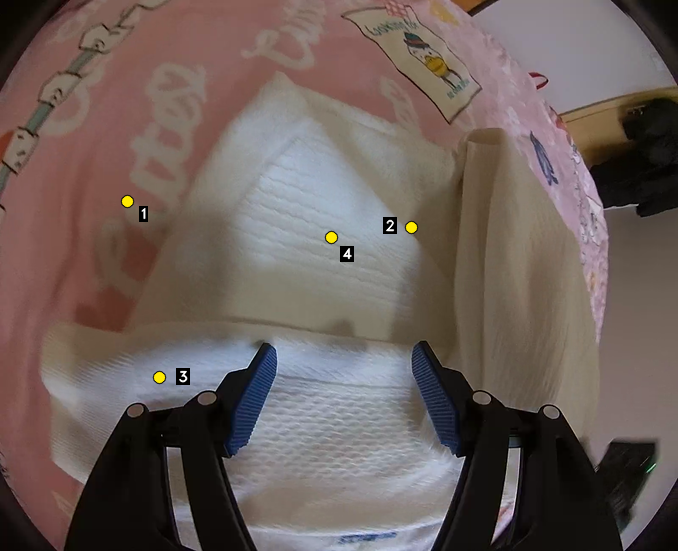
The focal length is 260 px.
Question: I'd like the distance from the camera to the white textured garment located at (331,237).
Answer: 140 millimeters.

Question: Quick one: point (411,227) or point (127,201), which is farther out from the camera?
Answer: Point (411,227) sits farther back.

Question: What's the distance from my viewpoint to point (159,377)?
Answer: That's 99 millimeters.

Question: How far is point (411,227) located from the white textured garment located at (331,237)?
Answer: Just about 60 millimeters.

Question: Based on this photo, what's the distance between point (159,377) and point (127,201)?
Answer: About 98 millimeters apart.

